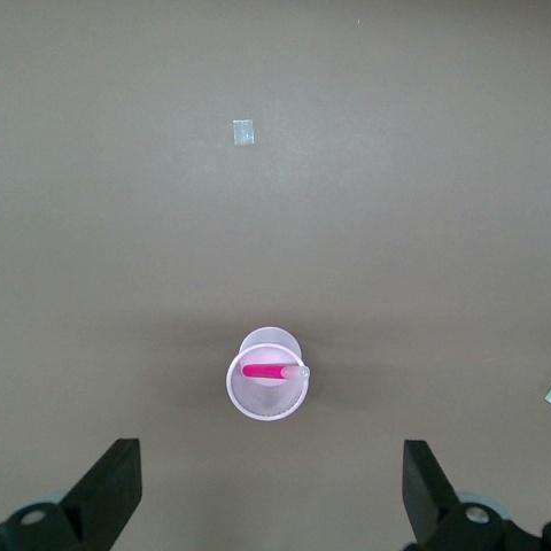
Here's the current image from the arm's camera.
From the fingertips, how far forward (along the gripper axis) is the pink marker (mm)?
Roughly 381 millimeters.
Give the horizontal offset in the image from the fingertips to the pink marker. (Unit: mm)
It's 47 millimeters left.
